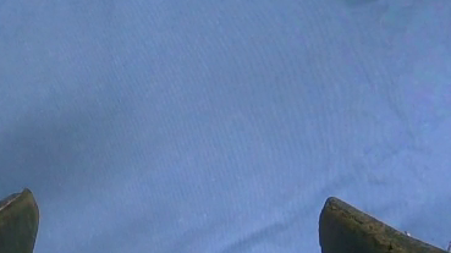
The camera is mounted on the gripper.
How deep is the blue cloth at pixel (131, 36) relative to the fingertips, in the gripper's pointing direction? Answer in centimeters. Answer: 14.5cm.
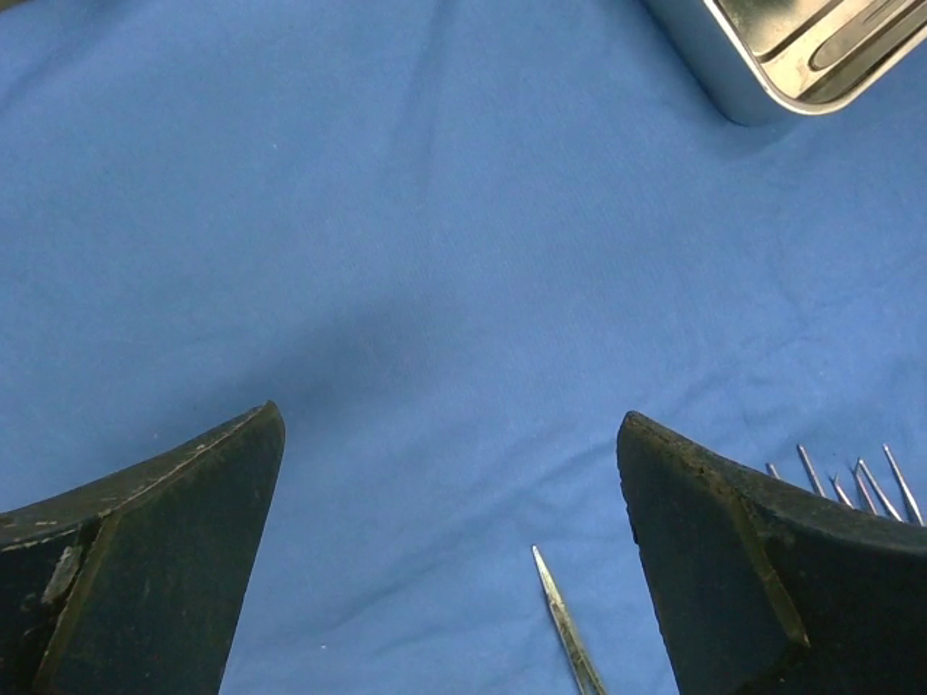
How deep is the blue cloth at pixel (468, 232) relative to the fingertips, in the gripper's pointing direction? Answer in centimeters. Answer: 14.1cm.
